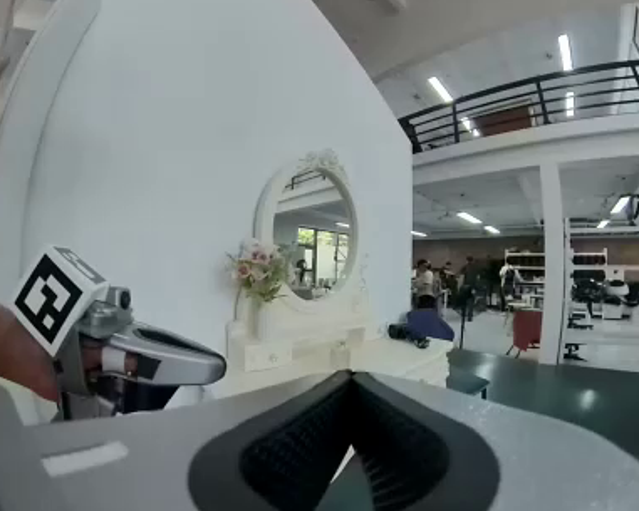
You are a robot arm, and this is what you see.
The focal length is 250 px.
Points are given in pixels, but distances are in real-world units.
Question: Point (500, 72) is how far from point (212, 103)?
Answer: 536 cm

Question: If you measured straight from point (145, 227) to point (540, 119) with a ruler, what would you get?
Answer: 380 cm

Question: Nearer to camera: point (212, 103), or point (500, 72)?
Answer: point (212, 103)

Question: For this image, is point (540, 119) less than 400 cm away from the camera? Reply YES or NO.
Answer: YES

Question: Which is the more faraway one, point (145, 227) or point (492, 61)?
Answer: point (492, 61)

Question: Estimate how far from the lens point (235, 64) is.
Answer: 83 cm

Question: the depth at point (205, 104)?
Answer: 78 cm

